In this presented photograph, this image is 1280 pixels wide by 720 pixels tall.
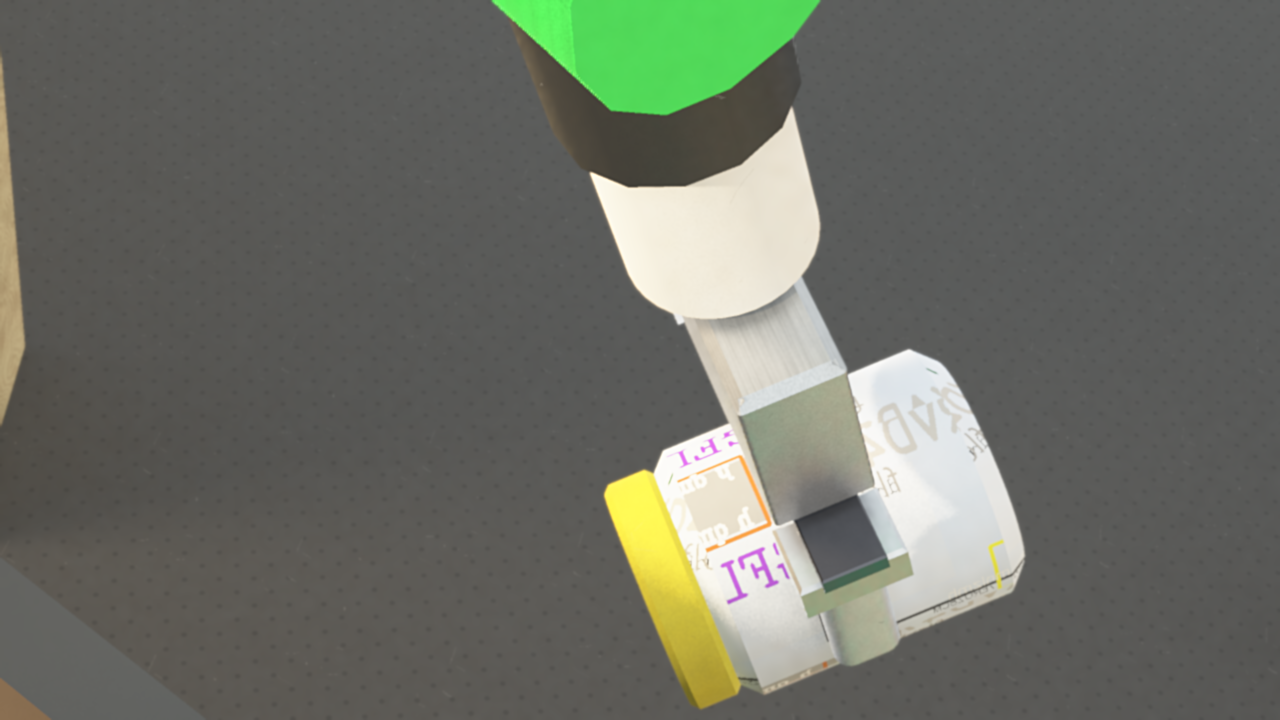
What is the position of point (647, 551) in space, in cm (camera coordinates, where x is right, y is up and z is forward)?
(0.2, -5.1, 57.9)

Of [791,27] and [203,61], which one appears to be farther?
[203,61]

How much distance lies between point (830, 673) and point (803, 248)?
142.0 cm

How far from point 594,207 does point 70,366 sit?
0.565 m

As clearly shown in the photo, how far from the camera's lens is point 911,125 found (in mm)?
2417

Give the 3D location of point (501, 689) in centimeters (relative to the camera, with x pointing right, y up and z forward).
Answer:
(-11.5, -27.5, 180.3)

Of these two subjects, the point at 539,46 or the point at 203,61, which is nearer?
the point at 539,46

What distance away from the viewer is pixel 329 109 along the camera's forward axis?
229.1 centimetres

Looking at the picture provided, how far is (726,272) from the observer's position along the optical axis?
47.0cm

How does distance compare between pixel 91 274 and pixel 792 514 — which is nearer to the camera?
pixel 792 514

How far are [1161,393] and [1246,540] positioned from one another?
0.630 feet

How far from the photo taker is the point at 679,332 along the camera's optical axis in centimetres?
213.1

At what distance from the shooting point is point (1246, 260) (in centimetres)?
233.6

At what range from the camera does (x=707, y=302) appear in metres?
0.479

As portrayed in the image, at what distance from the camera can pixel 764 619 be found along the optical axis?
576 millimetres

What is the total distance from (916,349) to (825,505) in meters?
1.665

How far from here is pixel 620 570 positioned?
191.0 cm
